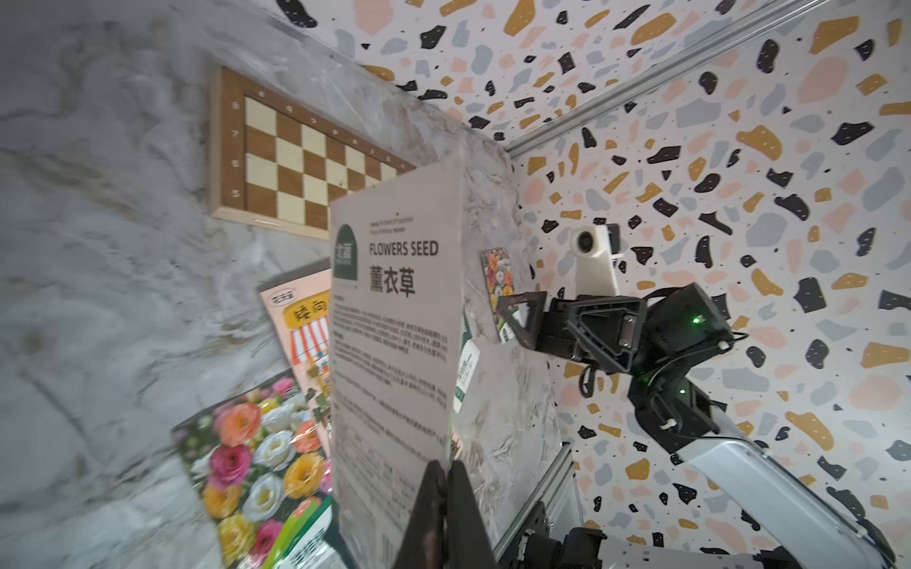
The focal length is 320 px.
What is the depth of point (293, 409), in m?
0.31
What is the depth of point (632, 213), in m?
0.72
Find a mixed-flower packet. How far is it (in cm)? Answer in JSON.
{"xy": [257, 465], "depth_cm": 27.6}
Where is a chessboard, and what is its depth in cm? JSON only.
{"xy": [286, 160], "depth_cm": 30.8}
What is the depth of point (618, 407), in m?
0.77
